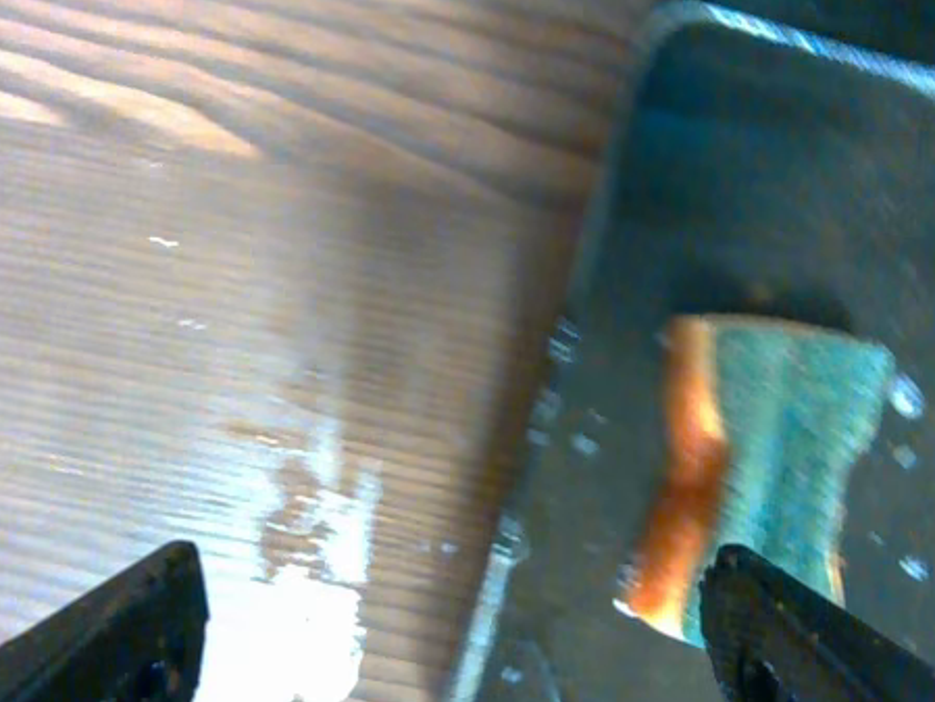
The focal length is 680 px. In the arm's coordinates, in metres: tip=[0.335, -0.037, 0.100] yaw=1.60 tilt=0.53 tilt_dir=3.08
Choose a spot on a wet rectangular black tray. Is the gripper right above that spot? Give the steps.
Wet rectangular black tray: pixel (858, 190)
Going straight down, the gripper lands at: (432, 476)
Error right in the image ≈ 0.132 m
Error up in the image ≈ 0.089 m
Image right, in the arm's axes = (cos(yaw), sin(yaw)) = (cos(1.60), sin(1.60)) = (-0.029, 1.000)
Image up, in the arm's axes = (-sin(yaw), cos(yaw)) = (-1.000, -0.029)
Move = error right · image right + error up · image up = 0.132 · (-0.029, 1.000) + 0.089 · (-1.000, -0.029) = (-0.093, 0.129) m
Goal = tip + move = (0.335, -0.037) + (-0.093, 0.129) = (0.242, 0.092) m
Length of the move = √((-0.093)² + 0.129²) = 0.159 m
Lined up (within 0.02 m)? 0.159 ≥ 0.02, so no
